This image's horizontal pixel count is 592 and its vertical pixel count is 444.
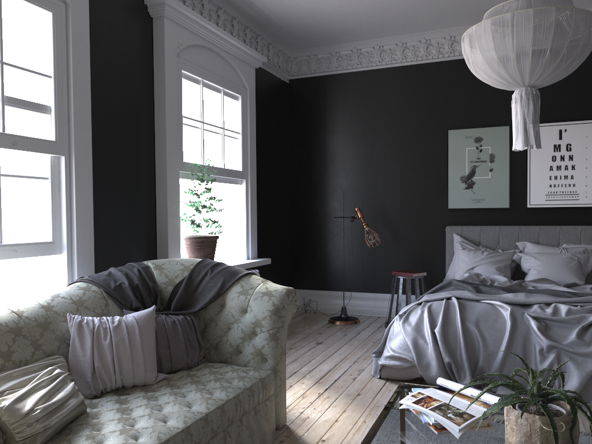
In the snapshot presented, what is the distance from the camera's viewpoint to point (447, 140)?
271 inches

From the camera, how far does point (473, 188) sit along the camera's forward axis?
677 centimetres

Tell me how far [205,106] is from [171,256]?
1718 mm

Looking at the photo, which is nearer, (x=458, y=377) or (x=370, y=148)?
(x=458, y=377)

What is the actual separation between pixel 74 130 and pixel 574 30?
3345 millimetres

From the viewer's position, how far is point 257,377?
10.7 feet

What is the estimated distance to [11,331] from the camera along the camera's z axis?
2.72 m

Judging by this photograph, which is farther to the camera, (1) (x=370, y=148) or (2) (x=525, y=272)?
(1) (x=370, y=148)

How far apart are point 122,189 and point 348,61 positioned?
425 cm

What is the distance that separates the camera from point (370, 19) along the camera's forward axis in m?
6.43

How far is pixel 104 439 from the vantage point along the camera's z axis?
91.8 inches

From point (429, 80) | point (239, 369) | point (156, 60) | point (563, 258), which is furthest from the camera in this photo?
point (429, 80)

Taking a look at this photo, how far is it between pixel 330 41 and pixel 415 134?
179 centimetres

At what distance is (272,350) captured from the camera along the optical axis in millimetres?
3445

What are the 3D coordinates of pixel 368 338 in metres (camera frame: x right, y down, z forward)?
(0.85, 1.25, 6.04)

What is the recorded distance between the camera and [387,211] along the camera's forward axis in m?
7.28

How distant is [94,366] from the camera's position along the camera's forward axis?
9.46 feet

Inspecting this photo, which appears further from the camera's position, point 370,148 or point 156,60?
point 370,148

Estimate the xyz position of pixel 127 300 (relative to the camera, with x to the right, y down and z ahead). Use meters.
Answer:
(-1.13, 0.46, 3.43)

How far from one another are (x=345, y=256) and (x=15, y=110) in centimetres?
502

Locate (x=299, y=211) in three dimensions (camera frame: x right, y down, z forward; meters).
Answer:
(0.05, -0.31, 7.79)

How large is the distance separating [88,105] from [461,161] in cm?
478

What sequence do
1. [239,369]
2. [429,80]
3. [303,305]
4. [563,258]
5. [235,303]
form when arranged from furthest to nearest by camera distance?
1. [303,305]
2. [429,80]
3. [563,258]
4. [235,303]
5. [239,369]
